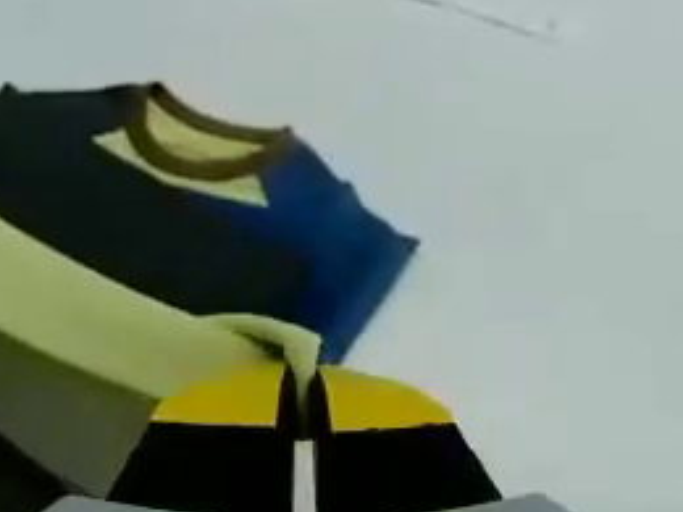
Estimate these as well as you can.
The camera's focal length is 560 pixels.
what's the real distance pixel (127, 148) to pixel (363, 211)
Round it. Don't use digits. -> nineteen centimetres
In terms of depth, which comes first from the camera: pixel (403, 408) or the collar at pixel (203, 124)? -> pixel (403, 408)
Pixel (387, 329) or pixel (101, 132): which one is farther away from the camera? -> pixel (101, 132)
